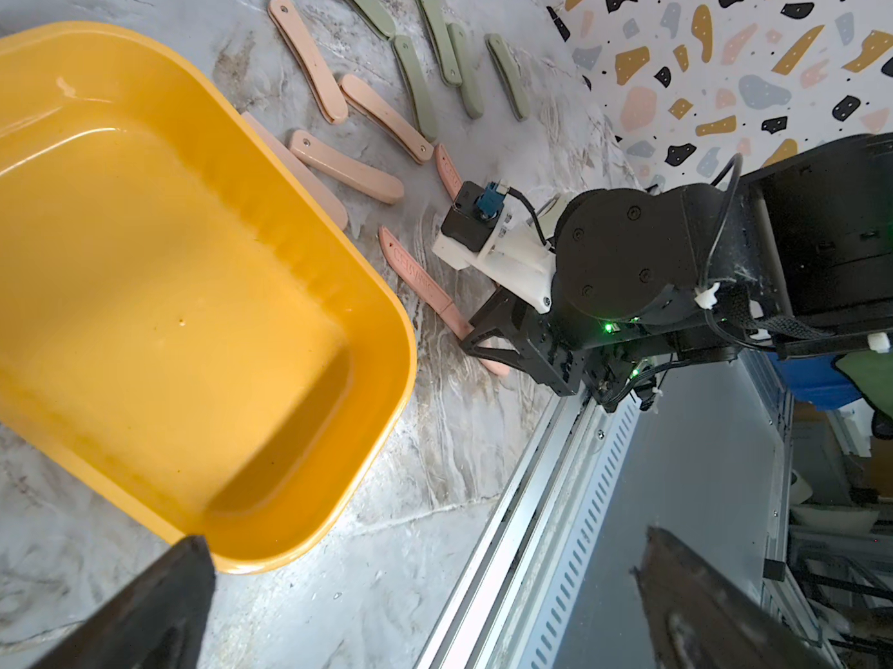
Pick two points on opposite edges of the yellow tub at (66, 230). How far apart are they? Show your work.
True size ≈ 16.5 cm
Edges: (0, 419), (231, 107)
Size in pixels = sqrt((231 - 0)^2 + (419 - 107)^2) = 388 px
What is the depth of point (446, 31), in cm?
44.9
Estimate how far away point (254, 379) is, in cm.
27.0
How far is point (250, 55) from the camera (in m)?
0.319
